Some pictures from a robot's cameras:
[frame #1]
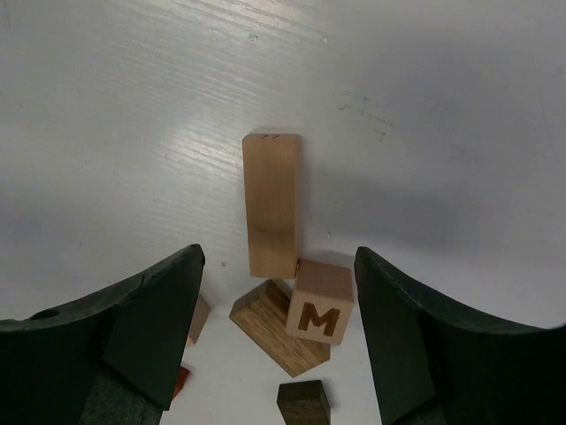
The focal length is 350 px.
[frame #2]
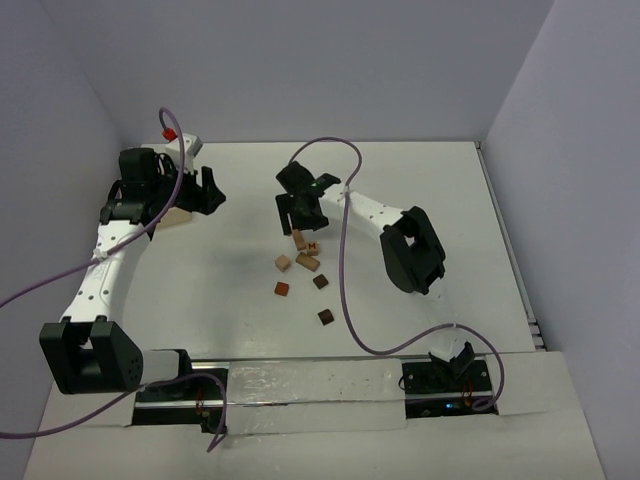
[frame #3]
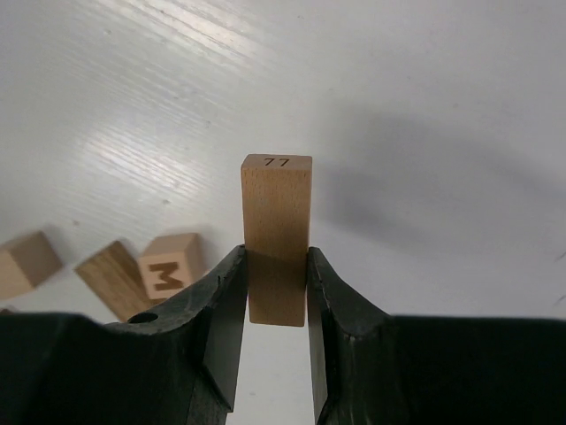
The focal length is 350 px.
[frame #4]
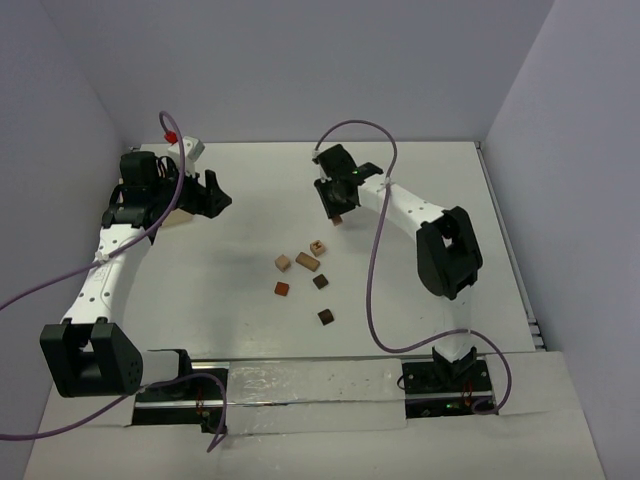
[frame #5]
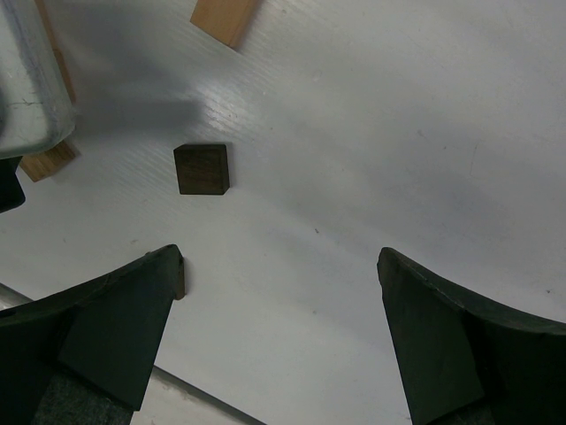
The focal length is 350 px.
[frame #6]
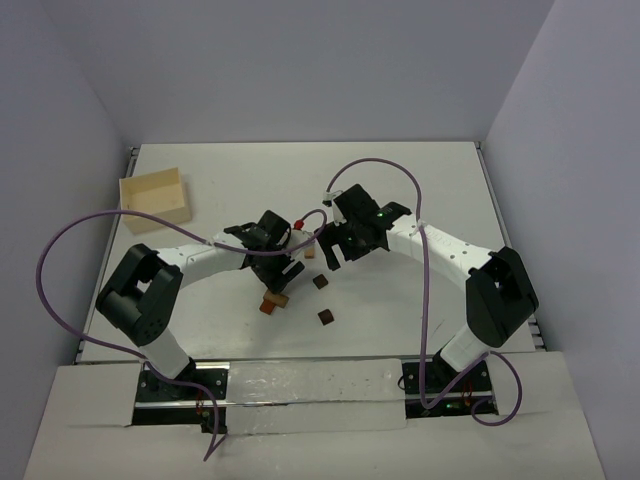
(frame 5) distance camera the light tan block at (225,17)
18.2 centimeters.
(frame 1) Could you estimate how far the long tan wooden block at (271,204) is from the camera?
16.7 centimeters.
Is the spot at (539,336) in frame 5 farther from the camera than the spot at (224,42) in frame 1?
Nope.
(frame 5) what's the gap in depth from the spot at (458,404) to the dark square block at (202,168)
13.9 centimeters.
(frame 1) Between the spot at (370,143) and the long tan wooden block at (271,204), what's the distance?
5.6 centimeters.
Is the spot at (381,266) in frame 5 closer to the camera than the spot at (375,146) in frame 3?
Yep.
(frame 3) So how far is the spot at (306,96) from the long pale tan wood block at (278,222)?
10.6 centimeters.
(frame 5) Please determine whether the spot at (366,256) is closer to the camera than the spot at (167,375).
Yep.
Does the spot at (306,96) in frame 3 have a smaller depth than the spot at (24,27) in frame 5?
Nope.
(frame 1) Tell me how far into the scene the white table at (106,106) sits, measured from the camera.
17.2 centimeters.
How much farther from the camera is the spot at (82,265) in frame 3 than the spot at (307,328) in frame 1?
4.5 centimeters.
